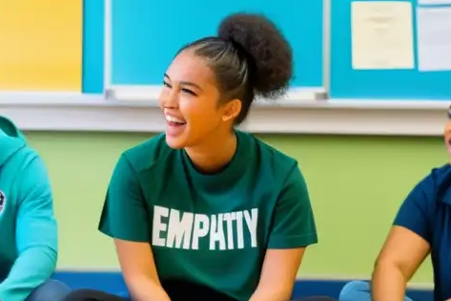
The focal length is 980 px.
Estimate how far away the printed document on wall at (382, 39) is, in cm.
300.8
